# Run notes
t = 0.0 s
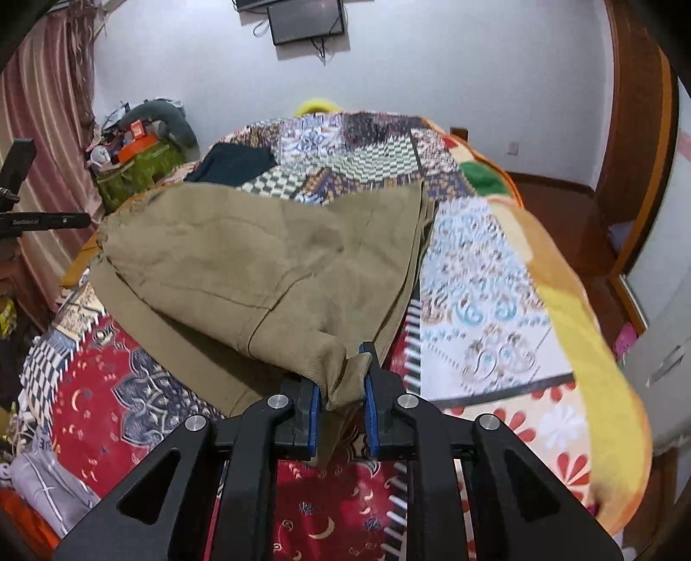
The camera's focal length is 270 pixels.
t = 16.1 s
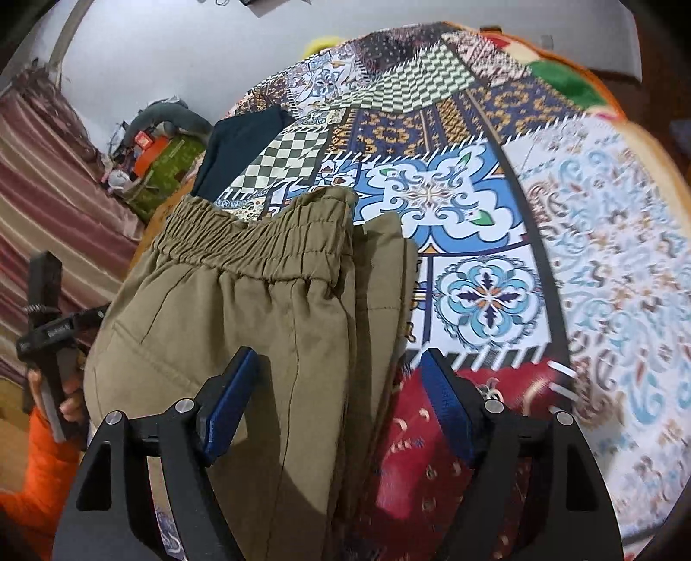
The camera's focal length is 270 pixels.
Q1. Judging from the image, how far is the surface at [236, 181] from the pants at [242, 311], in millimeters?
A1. 206

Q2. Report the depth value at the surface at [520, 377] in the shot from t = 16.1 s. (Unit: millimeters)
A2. 94

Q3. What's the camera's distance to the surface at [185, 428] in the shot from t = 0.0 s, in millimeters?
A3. 60

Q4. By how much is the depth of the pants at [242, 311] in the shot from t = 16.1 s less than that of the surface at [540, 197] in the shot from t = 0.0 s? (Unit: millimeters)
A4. 1209

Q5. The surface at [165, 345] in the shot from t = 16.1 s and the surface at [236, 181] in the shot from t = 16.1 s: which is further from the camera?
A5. surface at [236, 181] in the shot from t = 16.1 s

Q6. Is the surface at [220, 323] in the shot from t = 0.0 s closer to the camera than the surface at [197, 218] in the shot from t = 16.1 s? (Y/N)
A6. Y

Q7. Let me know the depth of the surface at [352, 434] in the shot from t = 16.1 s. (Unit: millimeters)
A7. 102

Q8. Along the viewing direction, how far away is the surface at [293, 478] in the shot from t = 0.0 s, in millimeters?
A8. 115

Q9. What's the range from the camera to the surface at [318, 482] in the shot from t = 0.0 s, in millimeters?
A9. 116

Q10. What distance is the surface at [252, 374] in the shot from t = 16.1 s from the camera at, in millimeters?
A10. 107

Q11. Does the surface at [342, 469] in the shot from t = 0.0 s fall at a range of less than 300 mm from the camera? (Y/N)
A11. Y

